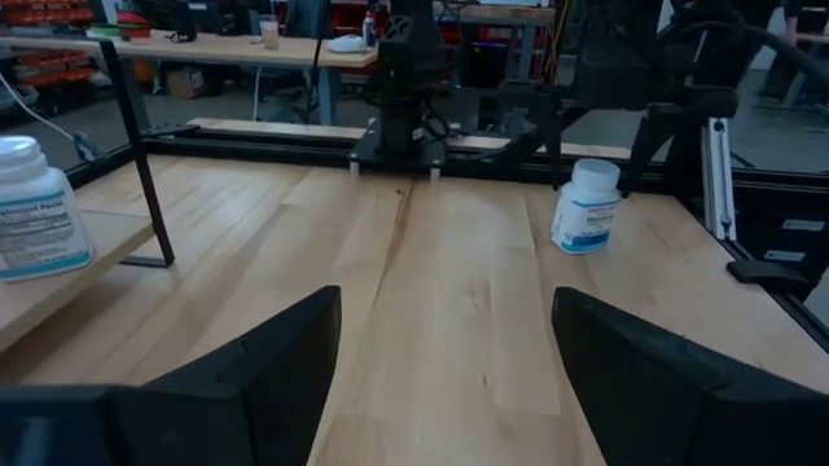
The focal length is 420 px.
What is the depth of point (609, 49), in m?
0.325
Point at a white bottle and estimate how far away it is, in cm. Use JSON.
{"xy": [44, 244], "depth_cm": 26.4}
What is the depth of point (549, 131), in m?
0.378
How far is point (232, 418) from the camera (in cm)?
5.4
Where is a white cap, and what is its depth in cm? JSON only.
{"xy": [597, 174], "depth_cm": 37.3}
